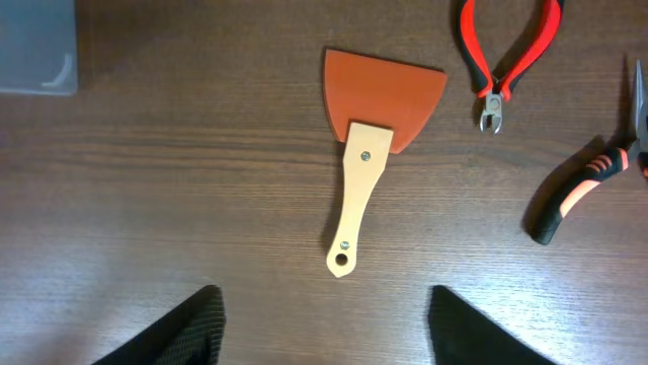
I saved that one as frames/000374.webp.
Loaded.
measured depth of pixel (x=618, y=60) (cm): 24.9
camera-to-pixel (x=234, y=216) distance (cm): 29.9
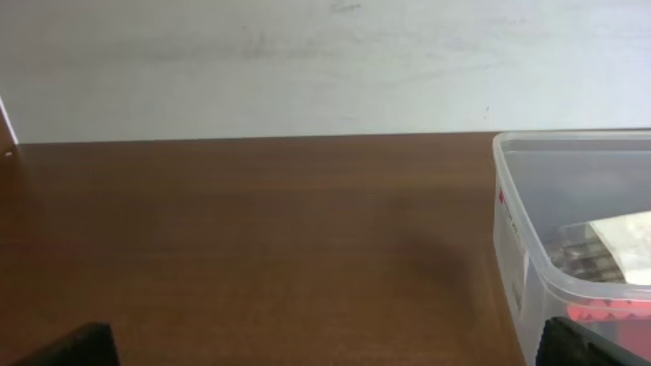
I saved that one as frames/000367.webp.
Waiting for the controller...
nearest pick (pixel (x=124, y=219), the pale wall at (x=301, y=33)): pixel (x=124, y=219)
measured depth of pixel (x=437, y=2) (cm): 54.2
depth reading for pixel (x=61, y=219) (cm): 48.6
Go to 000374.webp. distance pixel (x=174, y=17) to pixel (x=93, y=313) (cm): 29.7
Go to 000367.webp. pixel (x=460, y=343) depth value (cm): 30.2
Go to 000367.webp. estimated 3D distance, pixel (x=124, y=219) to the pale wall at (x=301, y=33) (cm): 31.3
